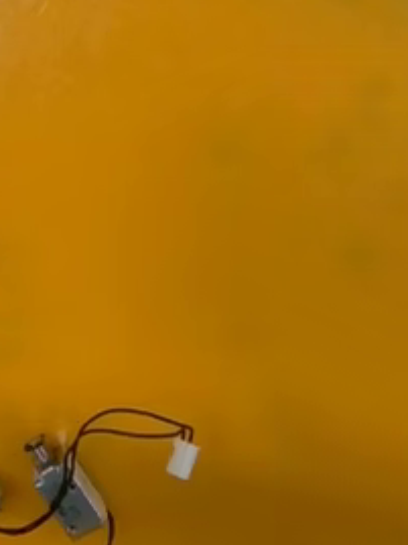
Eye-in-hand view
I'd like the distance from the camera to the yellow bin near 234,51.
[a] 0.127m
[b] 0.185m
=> [b] 0.185m
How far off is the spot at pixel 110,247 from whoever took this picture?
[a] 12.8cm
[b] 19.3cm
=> [b] 19.3cm
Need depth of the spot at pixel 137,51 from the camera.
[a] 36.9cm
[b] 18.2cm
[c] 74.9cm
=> [b] 18.2cm
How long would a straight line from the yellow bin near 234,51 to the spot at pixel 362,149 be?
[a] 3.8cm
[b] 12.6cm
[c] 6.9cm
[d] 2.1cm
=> [a] 3.8cm
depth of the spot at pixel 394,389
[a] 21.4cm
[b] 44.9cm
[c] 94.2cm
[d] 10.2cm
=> [a] 21.4cm
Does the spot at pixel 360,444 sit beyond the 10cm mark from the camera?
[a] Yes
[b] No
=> [a] Yes
